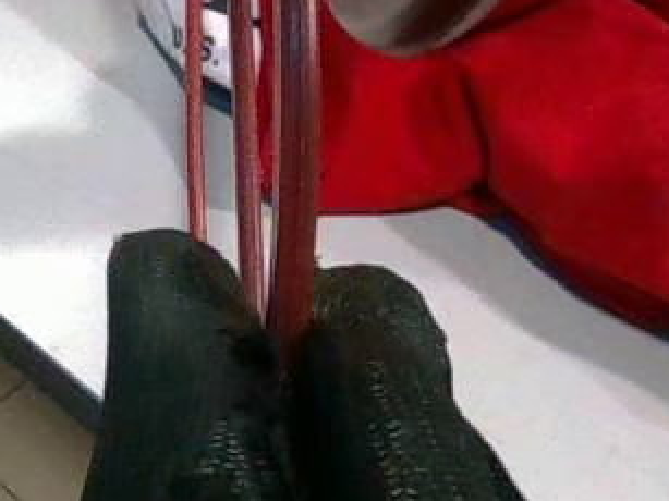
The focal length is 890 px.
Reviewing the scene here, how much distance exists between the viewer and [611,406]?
278mm

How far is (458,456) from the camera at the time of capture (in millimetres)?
65

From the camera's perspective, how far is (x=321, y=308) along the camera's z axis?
8.3cm

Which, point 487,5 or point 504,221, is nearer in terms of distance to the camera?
point 487,5

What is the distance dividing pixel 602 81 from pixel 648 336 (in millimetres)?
86

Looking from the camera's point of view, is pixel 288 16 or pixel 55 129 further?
pixel 55 129

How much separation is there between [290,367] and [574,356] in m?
0.222

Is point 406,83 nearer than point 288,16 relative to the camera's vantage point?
No

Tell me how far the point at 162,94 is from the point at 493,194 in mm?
116

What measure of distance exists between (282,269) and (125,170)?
19.2 cm

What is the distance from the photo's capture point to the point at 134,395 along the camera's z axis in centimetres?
6.8

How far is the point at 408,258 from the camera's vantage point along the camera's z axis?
284mm

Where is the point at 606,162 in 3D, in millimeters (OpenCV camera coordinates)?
(77, -25, 266)

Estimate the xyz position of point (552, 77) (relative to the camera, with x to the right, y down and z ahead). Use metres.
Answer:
(0.066, -0.053, 0.281)

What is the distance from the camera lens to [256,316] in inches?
3.16

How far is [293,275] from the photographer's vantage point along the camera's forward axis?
0.270ft

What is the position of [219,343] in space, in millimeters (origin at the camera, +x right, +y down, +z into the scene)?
(-10, 8, 72)

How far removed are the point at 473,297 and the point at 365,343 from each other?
21.3 cm

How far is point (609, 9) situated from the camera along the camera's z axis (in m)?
0.291

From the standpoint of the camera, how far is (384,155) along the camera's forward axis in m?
0.279
